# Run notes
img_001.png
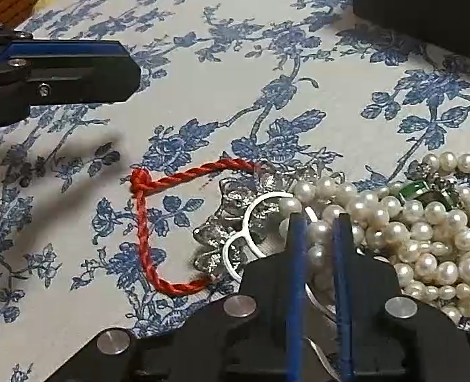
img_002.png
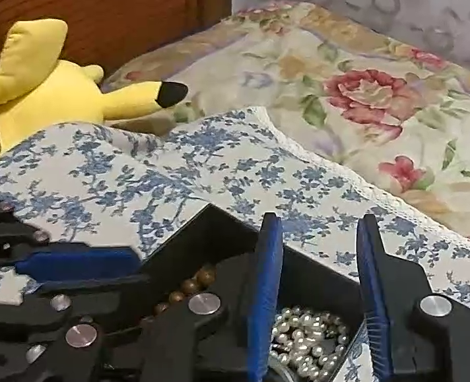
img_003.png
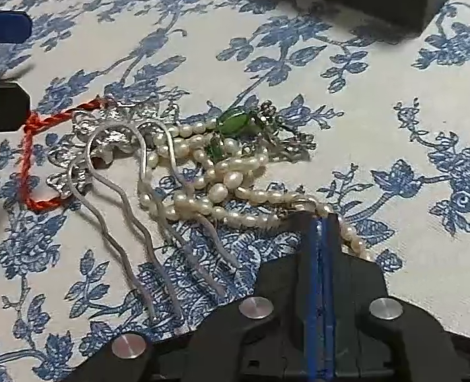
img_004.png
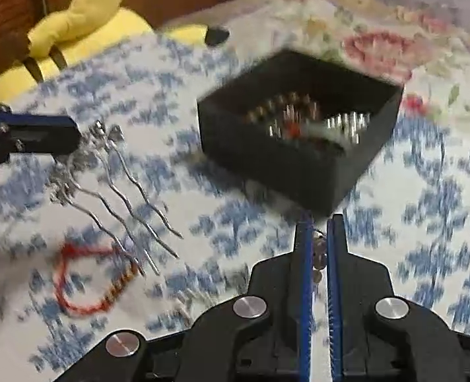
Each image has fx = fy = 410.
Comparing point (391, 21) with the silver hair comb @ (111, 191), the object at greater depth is point (391, 21).
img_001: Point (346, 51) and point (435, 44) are 5 centimetres apart.
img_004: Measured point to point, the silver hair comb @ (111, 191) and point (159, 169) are 5 centimetres apart.
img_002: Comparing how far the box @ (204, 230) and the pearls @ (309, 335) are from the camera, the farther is the box.
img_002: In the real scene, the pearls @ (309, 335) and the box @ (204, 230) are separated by 10 centimetres, point to point.
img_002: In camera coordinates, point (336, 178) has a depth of 73 centimetres.
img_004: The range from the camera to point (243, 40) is 105 centimetres.
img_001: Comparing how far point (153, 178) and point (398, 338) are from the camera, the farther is point (153, 178).
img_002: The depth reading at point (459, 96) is 98 centimetres.
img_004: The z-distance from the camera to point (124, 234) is 30 centimetres.
